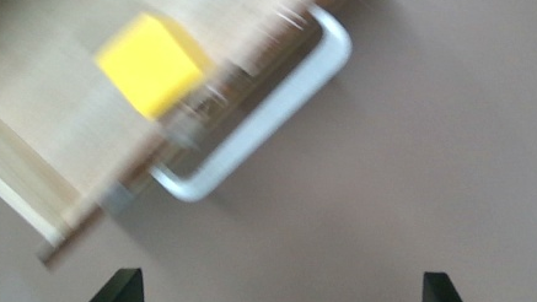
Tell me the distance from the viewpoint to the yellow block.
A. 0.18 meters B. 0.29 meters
B
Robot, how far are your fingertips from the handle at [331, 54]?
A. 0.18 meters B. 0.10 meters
A
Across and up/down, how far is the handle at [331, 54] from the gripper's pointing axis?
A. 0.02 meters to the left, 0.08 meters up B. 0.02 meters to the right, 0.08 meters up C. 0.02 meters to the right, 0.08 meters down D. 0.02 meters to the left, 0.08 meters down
B
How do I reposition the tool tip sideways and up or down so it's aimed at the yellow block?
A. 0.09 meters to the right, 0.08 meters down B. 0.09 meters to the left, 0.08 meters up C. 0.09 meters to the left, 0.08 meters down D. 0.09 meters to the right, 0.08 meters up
B
